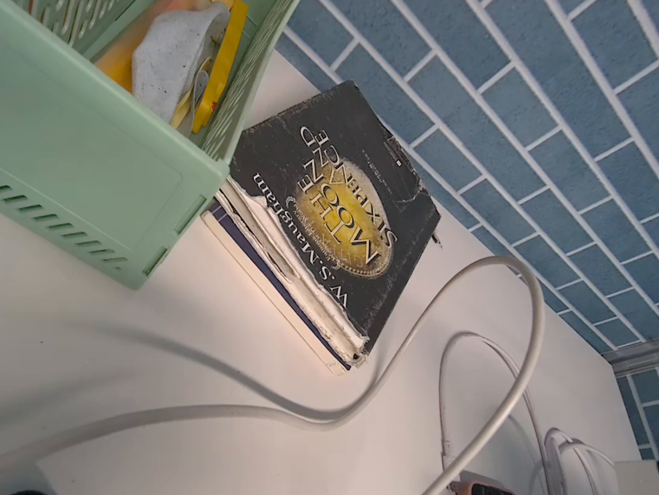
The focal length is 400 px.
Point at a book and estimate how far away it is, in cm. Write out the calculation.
Position in the image: (323, 213)
Edge pixels: (255, 125), (399, 294)
Apparent size = sqrt((399 - 255)^2 + (294 - 125)^2) = 222 px
Real size ≈ 14.7 cm
Depth = focal length * real size / apparent size = 400 * 14.7 / 222 = 26.5 cm
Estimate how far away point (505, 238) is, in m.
0.534
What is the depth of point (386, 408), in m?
0.283
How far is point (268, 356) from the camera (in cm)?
23.6
